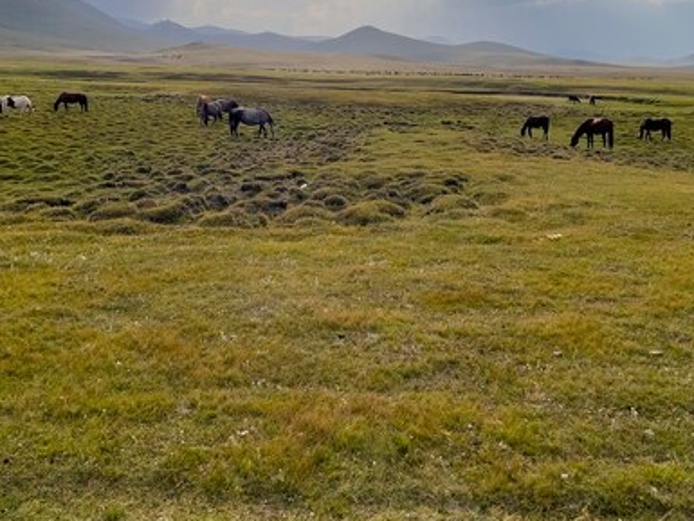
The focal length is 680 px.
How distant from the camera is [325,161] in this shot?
3783cm

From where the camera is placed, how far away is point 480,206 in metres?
27.0

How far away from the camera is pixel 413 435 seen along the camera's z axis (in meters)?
10.2

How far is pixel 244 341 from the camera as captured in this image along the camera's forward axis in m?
13.5

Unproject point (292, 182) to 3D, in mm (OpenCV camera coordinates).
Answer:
(-2495, -3575, 31117)

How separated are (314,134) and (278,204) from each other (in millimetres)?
25233

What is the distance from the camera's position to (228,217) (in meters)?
24.1

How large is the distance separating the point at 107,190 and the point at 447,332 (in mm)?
19579

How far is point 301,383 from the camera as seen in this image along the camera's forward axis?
1195 centimetres

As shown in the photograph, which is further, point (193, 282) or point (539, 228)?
point (539, 228)

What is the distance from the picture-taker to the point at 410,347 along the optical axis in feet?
44.2

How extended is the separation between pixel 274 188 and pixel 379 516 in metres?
22.2

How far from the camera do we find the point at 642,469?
9.59m

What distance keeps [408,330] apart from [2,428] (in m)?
7.61

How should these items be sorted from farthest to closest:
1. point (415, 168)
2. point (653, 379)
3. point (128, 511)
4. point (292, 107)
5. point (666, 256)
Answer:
point (292, 107), point (415, 168), point (666, 256), point (653, 379), point (128, 511)

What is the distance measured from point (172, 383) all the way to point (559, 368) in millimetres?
6896

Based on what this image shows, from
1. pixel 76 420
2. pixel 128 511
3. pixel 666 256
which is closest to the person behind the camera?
pixel 128 511

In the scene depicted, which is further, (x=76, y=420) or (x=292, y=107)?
(x=292, y=107)

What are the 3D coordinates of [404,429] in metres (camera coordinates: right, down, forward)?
(0.84, 2.49, 10.36)

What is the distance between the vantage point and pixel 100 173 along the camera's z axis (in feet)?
107

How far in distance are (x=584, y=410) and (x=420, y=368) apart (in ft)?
9.20

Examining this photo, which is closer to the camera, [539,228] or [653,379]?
[653,379]

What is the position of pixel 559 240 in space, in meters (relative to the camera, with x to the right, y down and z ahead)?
(6.70, -0.66, 21.90)
